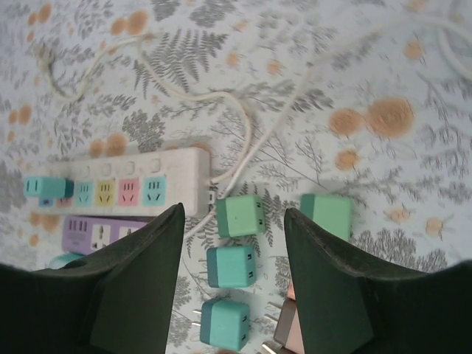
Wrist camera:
Is the gap between the fingertips and the purple power strip at (85, 235) smaller than 200 millimetres?
A. Yes
B. No
B
How far the fingers are from the teal plug at (230, 265)?
A. 162 millimetres
B. 254 millimetres
A
